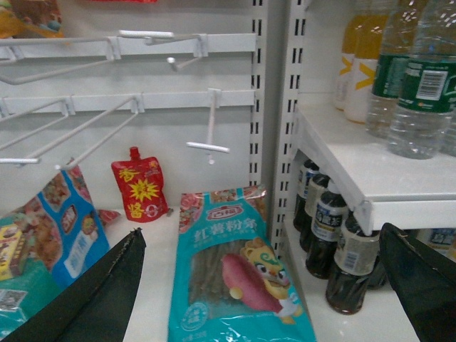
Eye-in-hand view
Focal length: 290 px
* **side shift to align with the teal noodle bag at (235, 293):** 0.5 cm to the left
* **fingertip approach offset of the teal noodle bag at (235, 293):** 20.0 cm
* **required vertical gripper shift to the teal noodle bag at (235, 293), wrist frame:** 29.0 cm down
